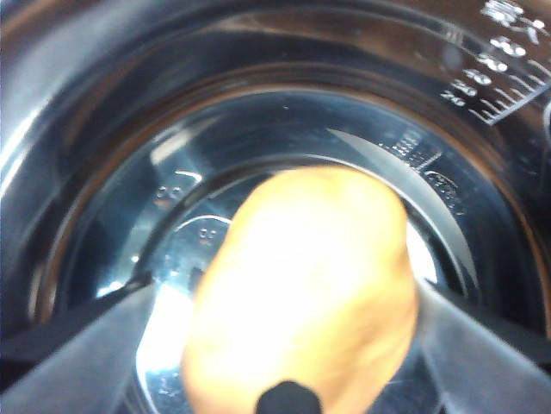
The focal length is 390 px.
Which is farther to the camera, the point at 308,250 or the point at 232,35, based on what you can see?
the point at 232,35

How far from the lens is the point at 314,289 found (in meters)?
0.090

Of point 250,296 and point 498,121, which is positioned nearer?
point 250,296

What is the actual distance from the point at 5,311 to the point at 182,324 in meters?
0.057

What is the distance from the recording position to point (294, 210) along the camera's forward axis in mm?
95

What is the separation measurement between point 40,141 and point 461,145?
132 millimetres

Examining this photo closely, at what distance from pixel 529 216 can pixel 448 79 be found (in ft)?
0.169

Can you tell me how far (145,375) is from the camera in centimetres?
14.8

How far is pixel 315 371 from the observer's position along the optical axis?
0.087 meters

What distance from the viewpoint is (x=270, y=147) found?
0.152 metres

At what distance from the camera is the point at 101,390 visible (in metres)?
0.089

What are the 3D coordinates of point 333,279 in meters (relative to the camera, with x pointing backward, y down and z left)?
(-0.091, 0.017, -0.012)

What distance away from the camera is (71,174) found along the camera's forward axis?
0.126 meters

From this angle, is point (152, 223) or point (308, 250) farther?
point (152, 223)

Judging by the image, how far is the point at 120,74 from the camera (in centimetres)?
11.4

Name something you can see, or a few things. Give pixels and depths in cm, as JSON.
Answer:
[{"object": "potato", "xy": [300, 292], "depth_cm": 9.0}]

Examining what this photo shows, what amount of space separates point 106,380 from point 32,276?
55 mm

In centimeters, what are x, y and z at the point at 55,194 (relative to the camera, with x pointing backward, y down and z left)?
(-12.4, -0.4, 7.2)
